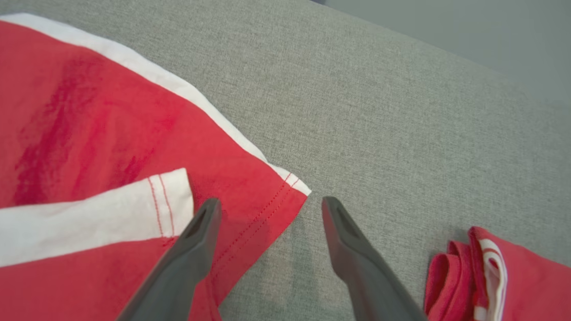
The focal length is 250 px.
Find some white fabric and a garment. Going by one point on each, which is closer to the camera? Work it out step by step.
White fabric: at (6, 237), depth ~ 10.2 cm
Garment: at (506, 302), depth ~ 14.7 cm
Compare the depths: 10.2 < 14.7
Closer: white fabric
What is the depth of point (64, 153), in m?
0.134
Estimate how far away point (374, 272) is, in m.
0.071
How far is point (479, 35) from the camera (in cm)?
42.8
